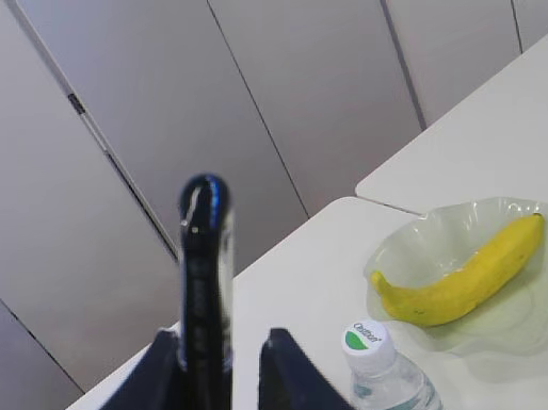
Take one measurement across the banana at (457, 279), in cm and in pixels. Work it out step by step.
Physical span ≈ 16.9 cm
Opposite edges: (384, 307), (534, 251)
Apparent span = √((534 − 384)² + (307 − 251)²) = 160 px
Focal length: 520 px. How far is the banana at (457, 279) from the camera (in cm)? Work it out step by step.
Distance = focal length × physical span / apparent span = 520 × 16.9 / 160 = 54.9 cm
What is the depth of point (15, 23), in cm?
108.2
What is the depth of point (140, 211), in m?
1.302
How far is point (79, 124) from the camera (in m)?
1.188
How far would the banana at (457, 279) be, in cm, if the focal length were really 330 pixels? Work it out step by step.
Distance = focal length × physical span / apparent span = 330 × 16.9 / 160 = 34.9 cm
